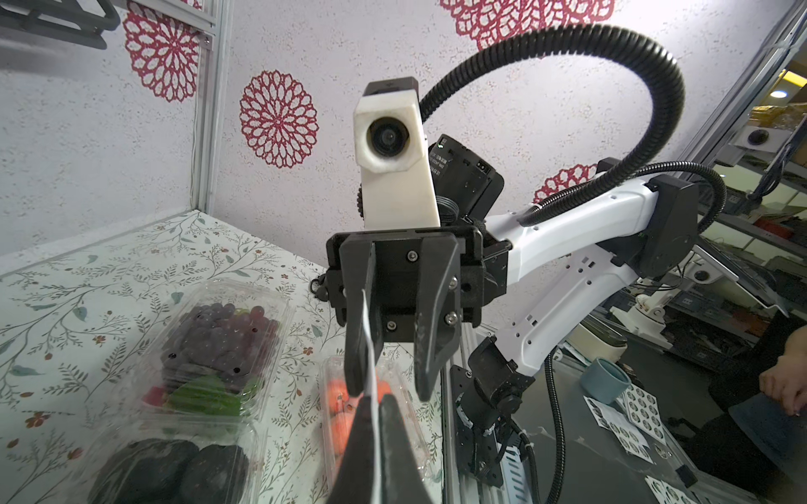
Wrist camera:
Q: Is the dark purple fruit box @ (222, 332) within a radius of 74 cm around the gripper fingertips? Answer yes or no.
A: yes
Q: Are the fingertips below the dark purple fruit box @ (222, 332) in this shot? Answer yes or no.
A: yes
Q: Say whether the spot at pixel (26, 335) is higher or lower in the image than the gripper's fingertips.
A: higher
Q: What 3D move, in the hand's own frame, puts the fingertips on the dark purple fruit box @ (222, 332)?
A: 21.6 cm to the left, 17.6 cm down and 22.9 cm forward
